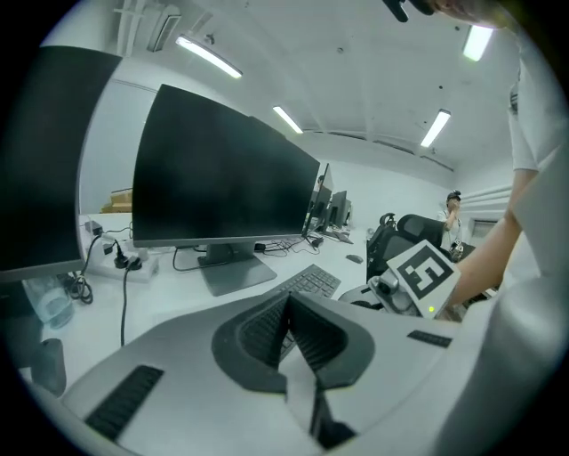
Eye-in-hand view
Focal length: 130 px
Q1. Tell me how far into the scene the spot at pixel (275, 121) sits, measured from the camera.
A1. ~326.2 centimetres

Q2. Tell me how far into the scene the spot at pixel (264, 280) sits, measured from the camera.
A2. ~39.2 centimetres

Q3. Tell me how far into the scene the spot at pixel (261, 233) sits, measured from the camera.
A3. ~41.6 centimetres

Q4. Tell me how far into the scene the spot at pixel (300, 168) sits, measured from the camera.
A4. ~43.9 centimetres

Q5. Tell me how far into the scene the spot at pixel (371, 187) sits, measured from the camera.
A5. ~333.1 centimetres

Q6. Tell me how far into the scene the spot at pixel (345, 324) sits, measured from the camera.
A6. ~5.8 centimetres

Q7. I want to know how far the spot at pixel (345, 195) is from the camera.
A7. ~106.9 centimetres

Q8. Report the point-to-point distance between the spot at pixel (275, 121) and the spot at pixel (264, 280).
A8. ~429.3 centimetres

